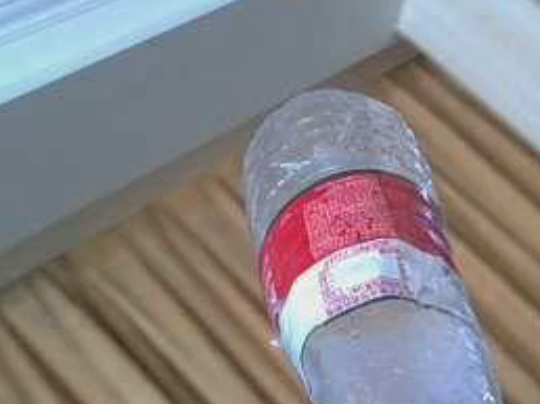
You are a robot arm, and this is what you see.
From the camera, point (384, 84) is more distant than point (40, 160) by 1.05 m.
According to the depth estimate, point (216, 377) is 2.39 m from the camera.
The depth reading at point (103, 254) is 2.60 m.
